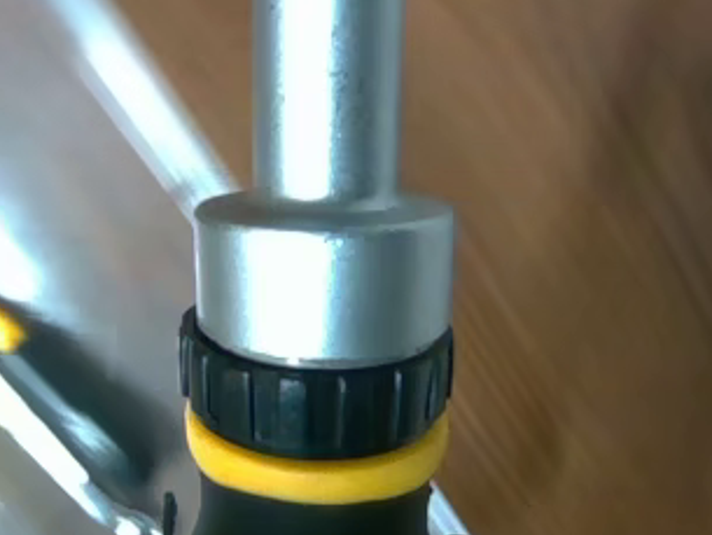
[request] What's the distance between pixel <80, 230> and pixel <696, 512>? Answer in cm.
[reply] 30.5 cm or so.
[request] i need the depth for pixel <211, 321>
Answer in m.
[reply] It's roughly 0.069 m from the lens.
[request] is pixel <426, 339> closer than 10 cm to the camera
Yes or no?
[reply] yes
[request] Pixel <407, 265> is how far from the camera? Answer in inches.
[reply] 2.6 in or so.
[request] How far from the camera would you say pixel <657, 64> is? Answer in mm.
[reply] 336 mm.
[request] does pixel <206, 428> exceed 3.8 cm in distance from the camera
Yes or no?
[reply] yes
